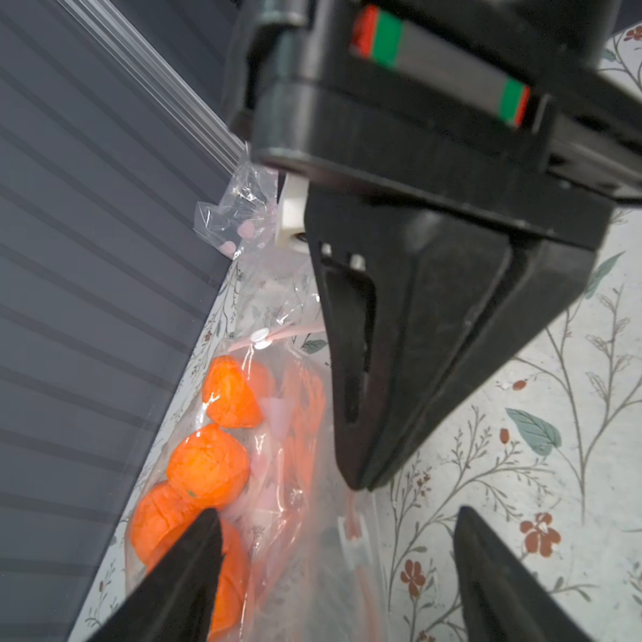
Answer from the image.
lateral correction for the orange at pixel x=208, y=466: left
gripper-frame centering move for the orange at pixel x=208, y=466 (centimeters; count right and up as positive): (-10, -15)
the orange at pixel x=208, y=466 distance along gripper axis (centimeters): 15
